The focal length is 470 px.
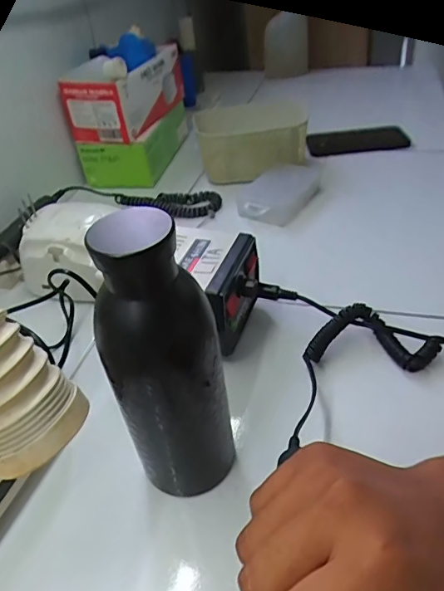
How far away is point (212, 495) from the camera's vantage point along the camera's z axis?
34.7cm

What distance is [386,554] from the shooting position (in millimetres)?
167

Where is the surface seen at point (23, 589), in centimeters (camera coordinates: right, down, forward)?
(-12.7, 18.8, 30.0)

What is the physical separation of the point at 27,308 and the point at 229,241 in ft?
0.652

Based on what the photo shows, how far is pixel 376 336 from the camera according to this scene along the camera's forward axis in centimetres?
43.7

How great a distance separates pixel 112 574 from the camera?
315 millimetres

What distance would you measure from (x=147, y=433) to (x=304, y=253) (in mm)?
933

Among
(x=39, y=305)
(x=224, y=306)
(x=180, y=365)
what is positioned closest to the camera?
(x=180, y=365)

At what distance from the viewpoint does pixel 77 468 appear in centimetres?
34.6

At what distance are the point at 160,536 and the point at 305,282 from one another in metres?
1.046

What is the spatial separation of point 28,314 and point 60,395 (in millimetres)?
200

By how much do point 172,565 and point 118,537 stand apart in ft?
0.137

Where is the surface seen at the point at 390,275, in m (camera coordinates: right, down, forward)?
(0.454, -0.053, 1.267)

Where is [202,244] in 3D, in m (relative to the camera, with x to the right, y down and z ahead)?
(-0.019, -0.049, 0.449)

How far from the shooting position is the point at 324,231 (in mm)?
1081

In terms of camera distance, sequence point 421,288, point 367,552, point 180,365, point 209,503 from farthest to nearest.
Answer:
point 421,288, point 209,503, point 180,365, point 367,552

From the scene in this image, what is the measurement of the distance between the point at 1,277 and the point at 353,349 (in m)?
0.424

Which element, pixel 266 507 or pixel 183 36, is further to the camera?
pixel 183 36

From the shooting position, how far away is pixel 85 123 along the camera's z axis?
0.701 metres

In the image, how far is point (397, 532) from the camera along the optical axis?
0.177 metres

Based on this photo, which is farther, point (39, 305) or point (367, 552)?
point (39, 305)

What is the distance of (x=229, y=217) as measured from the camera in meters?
0.657
